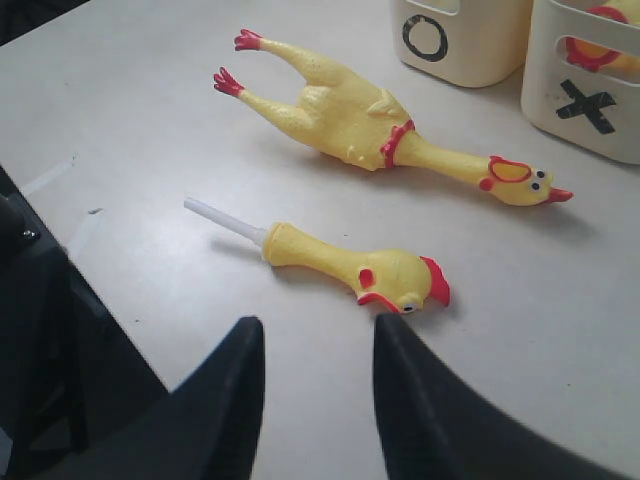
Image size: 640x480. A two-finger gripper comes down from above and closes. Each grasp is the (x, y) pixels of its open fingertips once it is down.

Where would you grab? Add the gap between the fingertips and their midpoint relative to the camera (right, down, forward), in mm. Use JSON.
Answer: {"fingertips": [[330, 306], [355, 243]], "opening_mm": 67, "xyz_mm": [22, 49, 437]}

